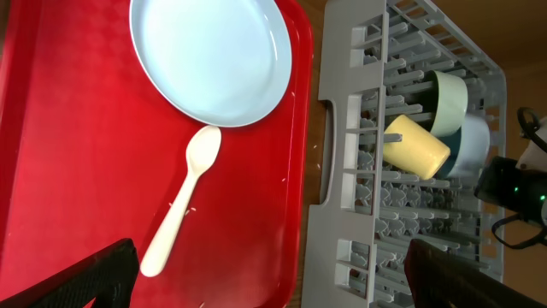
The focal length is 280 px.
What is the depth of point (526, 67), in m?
0.763
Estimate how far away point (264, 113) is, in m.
0.326
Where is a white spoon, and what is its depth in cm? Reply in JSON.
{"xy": [203, 145], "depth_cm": 29.1}
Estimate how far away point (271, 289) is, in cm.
35.2
